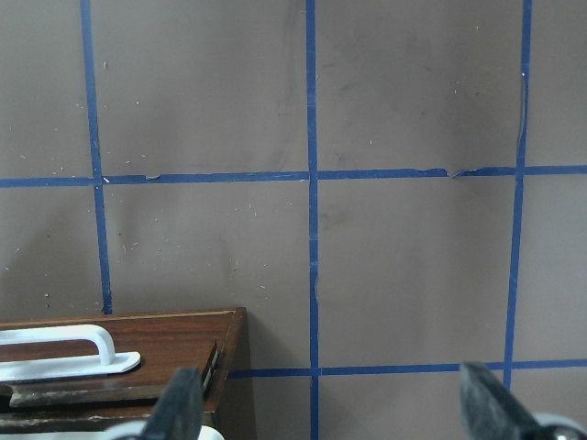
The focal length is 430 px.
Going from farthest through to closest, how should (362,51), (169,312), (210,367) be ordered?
(169,312) > (362,51) > (210,367)

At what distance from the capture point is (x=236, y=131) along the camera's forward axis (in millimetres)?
473

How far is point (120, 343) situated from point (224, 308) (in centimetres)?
12.2

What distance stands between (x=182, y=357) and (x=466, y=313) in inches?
13.03

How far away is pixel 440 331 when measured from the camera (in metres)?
0.51

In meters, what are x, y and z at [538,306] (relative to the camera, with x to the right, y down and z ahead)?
(0.292, 0.102, 0.507)

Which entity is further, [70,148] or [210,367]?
[70,148]

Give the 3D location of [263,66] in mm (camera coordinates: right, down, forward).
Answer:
(-34, -169, 463)

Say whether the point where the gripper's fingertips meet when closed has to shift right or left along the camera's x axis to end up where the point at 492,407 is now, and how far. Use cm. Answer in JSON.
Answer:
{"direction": "right", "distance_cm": 4.4}

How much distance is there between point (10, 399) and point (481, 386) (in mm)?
342

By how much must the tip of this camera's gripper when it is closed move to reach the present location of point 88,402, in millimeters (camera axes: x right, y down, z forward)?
(-165, 77, 154)

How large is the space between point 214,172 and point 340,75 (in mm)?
176

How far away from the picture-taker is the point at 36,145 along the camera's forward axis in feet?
1.54

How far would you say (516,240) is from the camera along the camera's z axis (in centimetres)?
49.5

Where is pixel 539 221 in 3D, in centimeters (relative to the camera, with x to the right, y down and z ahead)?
(28.4, 0.0, 49.2)

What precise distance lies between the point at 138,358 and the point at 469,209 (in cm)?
38.1

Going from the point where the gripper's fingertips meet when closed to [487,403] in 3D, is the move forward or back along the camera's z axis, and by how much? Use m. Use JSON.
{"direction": "back", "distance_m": 0.037}

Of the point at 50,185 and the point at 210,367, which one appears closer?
the point at 210,367

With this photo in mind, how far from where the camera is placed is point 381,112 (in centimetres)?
47.2

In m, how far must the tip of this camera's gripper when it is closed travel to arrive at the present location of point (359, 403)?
0.40

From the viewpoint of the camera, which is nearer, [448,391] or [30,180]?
[30,180]

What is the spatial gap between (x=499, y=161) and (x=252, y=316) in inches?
13.19

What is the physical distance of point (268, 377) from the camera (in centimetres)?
51.6

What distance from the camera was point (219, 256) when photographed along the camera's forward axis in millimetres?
493

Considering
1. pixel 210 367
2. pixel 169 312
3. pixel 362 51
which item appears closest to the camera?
pixel 210 367

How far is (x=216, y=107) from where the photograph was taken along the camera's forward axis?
469 mm

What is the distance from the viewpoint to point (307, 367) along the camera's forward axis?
0.51m
